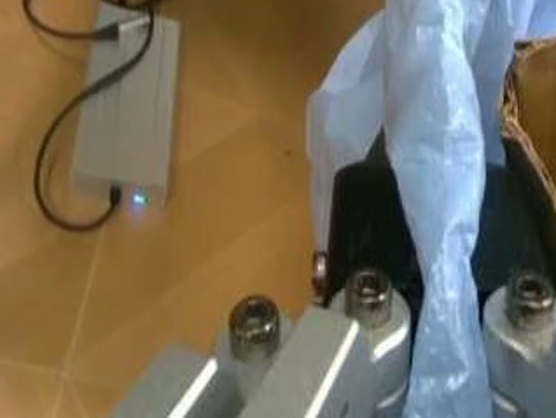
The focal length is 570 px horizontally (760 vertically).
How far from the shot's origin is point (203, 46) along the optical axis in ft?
3.577

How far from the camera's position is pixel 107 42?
0.989 meters

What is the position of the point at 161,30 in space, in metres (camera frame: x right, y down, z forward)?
(-0.198, -0.235, 1.027)

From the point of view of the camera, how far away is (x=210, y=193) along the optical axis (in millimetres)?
981

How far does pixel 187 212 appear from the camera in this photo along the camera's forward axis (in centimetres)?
95.9

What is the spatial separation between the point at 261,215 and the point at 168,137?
0.589 feet

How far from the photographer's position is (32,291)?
861mm

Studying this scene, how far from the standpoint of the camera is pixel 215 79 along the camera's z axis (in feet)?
3.502

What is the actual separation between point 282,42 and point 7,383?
64.0 cm

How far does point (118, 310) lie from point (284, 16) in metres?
0.556

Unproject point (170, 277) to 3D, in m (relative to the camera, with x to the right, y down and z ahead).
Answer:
(-0.158, 0.077, 0.912)

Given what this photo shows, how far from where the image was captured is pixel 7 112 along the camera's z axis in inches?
37.26

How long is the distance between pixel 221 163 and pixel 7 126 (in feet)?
1.059

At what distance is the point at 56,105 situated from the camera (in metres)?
0.971

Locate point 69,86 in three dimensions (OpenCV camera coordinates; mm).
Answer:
(-336, -152, 988)

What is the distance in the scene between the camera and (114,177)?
3.016ft
